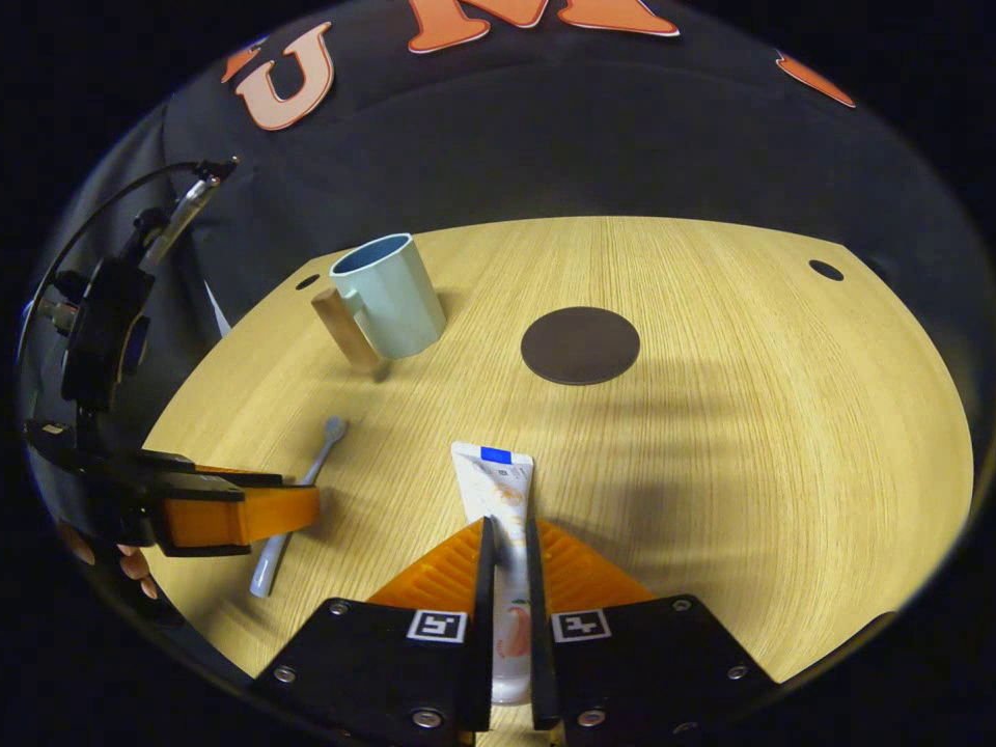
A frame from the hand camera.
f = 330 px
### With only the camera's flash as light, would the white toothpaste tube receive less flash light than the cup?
no

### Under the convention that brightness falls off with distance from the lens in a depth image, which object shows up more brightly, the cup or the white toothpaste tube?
the white toothpaste tube

